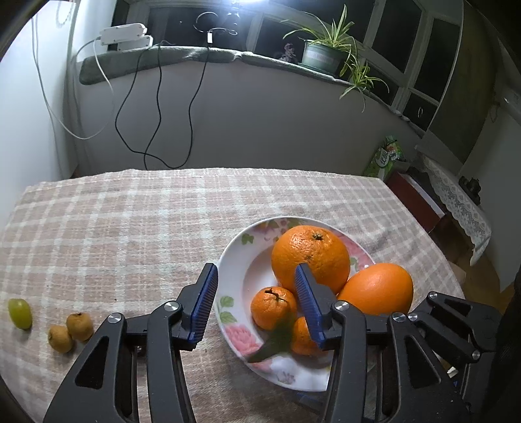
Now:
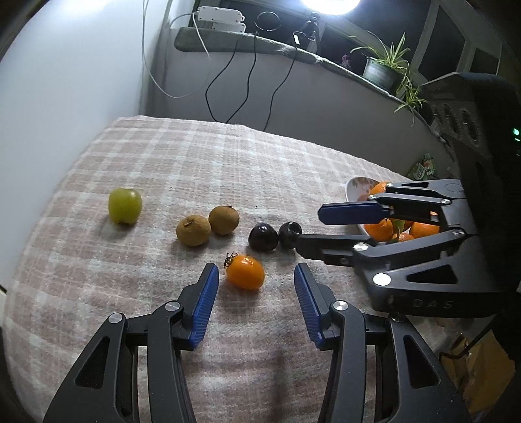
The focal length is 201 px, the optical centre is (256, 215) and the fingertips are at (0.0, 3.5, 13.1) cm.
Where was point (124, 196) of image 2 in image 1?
[15, 307]
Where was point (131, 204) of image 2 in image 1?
[19, 314]
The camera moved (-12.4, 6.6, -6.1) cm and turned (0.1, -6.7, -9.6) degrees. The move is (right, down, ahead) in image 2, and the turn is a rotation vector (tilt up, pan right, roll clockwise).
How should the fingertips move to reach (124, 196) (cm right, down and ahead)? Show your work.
In image 1: (15, 307)
Lens distortion: too large to triangulate
Estimated depth ~ 14.3 cm
Right of the camera ~ -11.1 cm
Down from the camera ~ -1.7 cm
Offset = (right, down, depth) - fingertips = (-11.1, -1.7, 14.3) - (0.0, 3.5, 13.1) = (-11.1, -5.2, 1.2) cm
Between the fingers? no
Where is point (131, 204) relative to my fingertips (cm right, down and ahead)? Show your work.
In image 1: (19, 314)
Lens distortion: too large to triangulate
Estimated depth ~ 14.7 cm
Right of the camera ~ -10.6 cm
Down from the camera ~ -1.0 cm
Offset = (right, down, depth) - fingertips = (-10.6, -1.0, 14.7) - (0.0, 3.5, 13.1) = (-10.6, -4.5, 1.6) cm
Between the fingers? no
